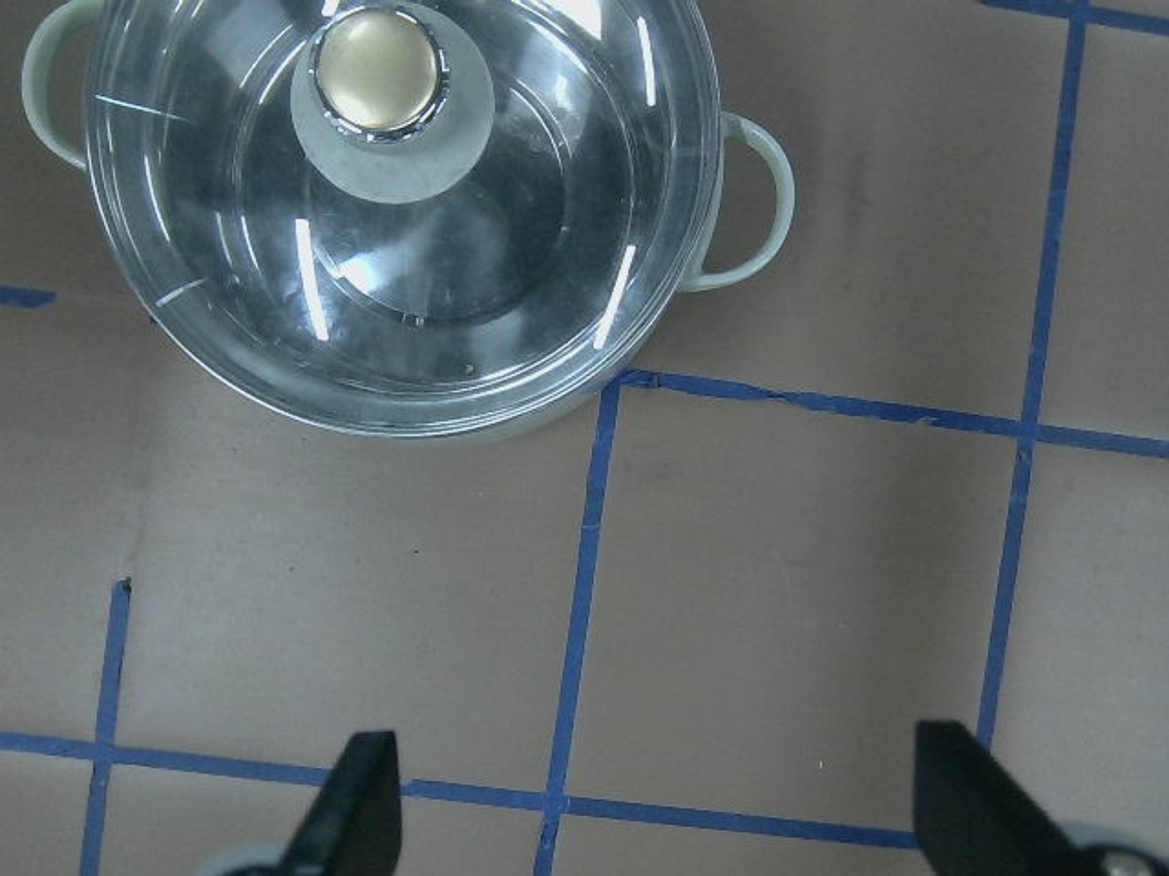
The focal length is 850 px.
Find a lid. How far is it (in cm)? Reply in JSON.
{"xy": [411, 219], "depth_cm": 41.5}
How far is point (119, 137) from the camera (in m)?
0.32
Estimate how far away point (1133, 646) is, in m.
0.48
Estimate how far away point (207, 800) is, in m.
0.46
